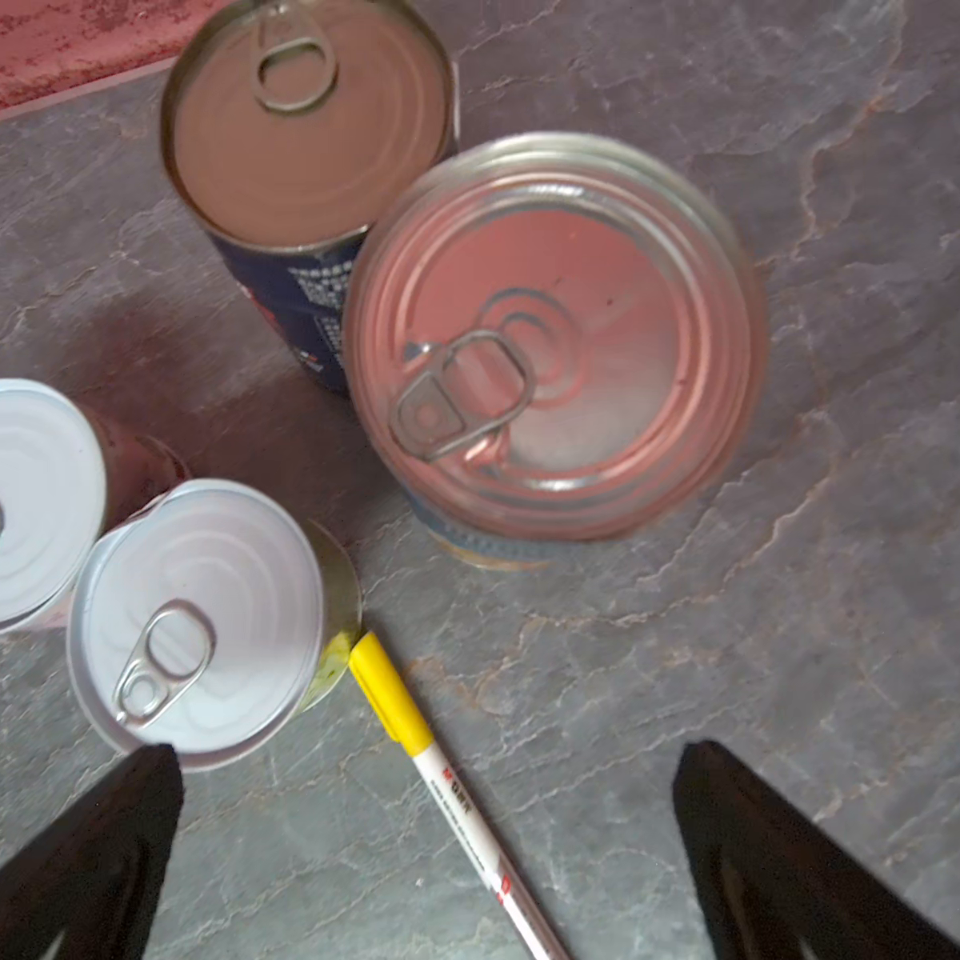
gripper-frame offset to the blue-labelled can at [308, 102]: 2.9 cm to the left, 10.4 cm up, 9.3 cm forward
the pen at [372, 668] lateral displacement: 1.8 cm to the left
